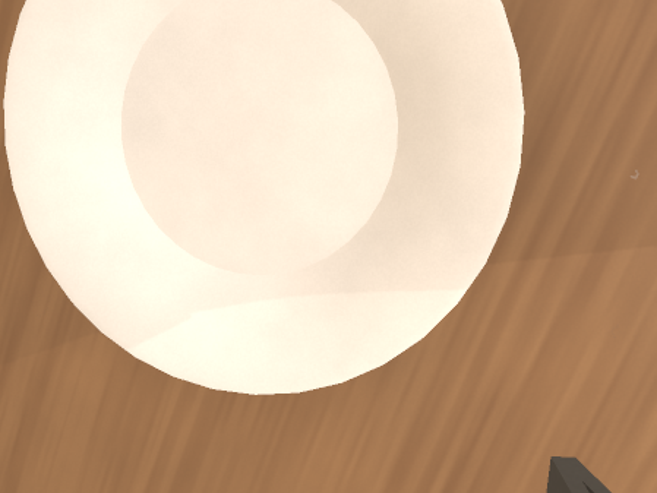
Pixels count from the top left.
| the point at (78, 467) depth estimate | 27.5 cm |
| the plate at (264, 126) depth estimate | 23.1 cm |
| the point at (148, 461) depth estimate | 26.6 cm |
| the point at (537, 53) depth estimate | 21.1 cm |
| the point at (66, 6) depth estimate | 23.0 cm |
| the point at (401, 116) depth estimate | 21.9 cm |
